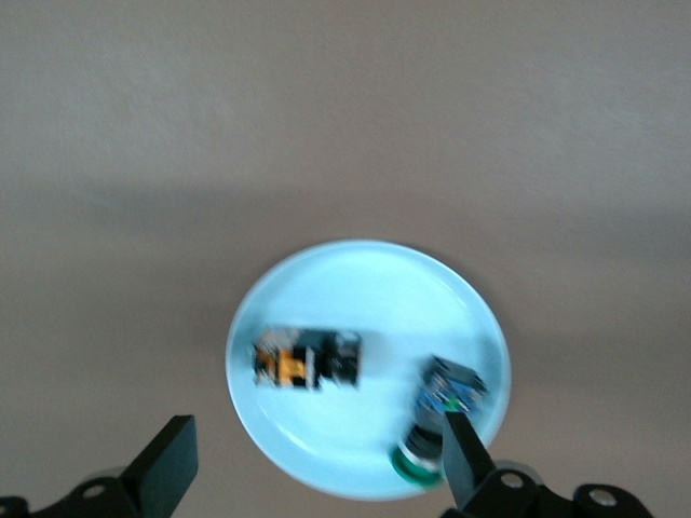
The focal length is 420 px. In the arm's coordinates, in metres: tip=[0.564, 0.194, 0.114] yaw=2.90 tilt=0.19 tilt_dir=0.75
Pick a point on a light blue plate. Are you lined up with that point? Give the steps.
Light blue plate: pixel (332, 436)
Going straight down, the gripper lands at: (351, 312)
Offset right in the image ≈ -0.016 m
Offset up in the image ≈ -0.096 m
Image right, in the arm's axes = (cos(yaw), sin(yaw)) = (cos(2.90), sin(2.90)) = (-0.971, 0.239)
Image up, in the arm's axes = (-sin(yaw), cos(yaw)) = (-0.239, -0.971)
Move = offset right × image right + offset up × image up = -0.016 × (-0.971, 0.239) + (-0.096) × (-0.239, -0.971) = (0.038, 0.089) m
New position = tip + move = (0.564, 0.194) + (0.038, 0.089) = (0.602, 0.283) m
Distance to move = √(0.038² + 0.089²) = 0.097 m
Lined up (within 0.02 m)? 0.097 ≥ 0.02, so no
